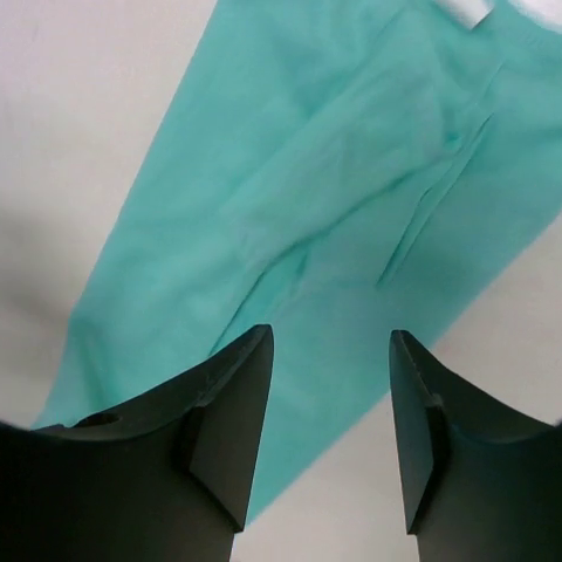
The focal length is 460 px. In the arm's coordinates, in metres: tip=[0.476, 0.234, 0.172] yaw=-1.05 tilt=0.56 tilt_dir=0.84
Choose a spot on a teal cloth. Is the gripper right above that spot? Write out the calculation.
Teal cloth: pixel (361, 199)
Spot straight below the gripper: (387, 230)
Gap right in the image ~ -0.017 m
Gap up in the image ~ 0.019 m
Image right, in the arm's axes = (cos(yaw), sin(yaw)) = (cos(-1.05), sin(-1.05)) = (0.498, -0.867)
Image up, in the arm's axes = (-sin(yaw), cos(yaw)) = (0.867, 0.498)
Move = gap right * image right + gap up * image up = -0.017 * (0.498, -0.867) + 0.019 * (0.867, 0.498) = (0.008, 0.024) m
Target = tip + move = (0.476, 0.234) + (0.008, 0.024) = (0.484, 0.258) m
Length of the move = sqrt(0.008**2 + 0.024**2) = 0.025 m
Lined up (within 0.02 m)? 0.025 >= 0.02, so no
